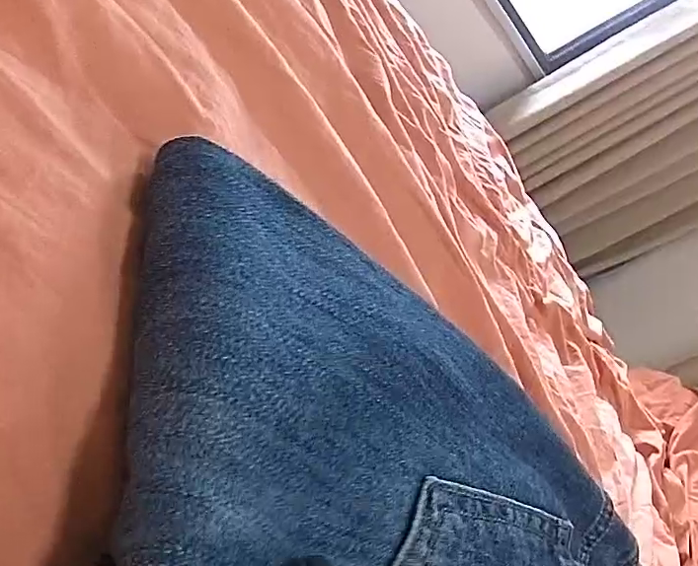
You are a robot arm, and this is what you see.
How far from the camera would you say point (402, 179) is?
420mm

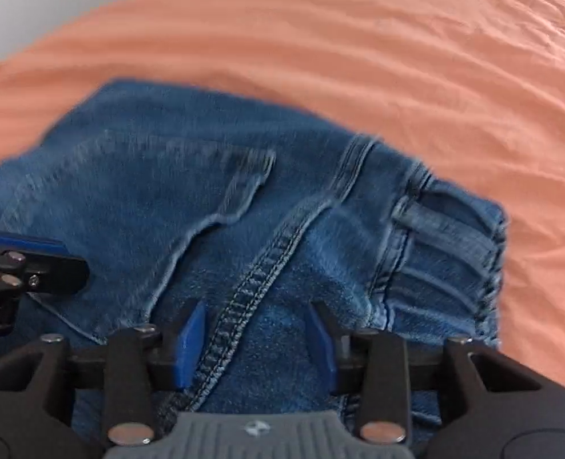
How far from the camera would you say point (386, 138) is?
278mm

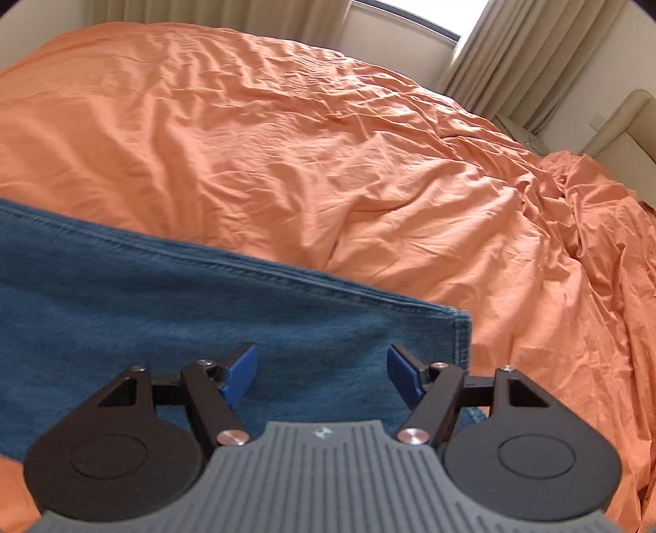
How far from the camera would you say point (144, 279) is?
225mm

